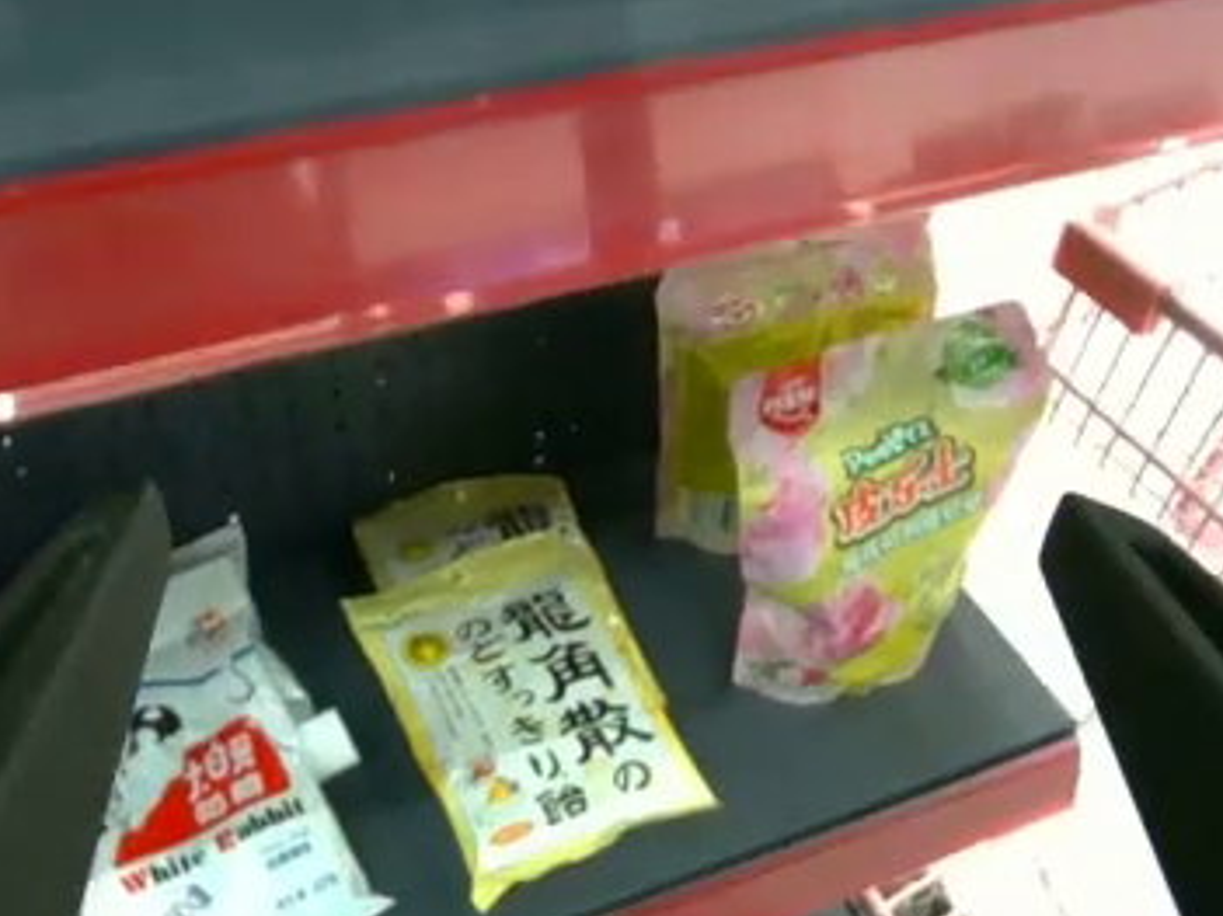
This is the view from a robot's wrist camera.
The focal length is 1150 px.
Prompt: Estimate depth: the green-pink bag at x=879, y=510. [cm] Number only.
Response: 54.4

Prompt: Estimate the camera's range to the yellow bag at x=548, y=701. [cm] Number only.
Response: 58.1

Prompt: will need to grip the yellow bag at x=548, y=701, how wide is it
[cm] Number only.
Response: 12.9

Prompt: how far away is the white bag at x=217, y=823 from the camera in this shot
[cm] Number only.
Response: 52.5

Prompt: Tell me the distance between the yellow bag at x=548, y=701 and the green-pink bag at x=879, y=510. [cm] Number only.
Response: 18.7

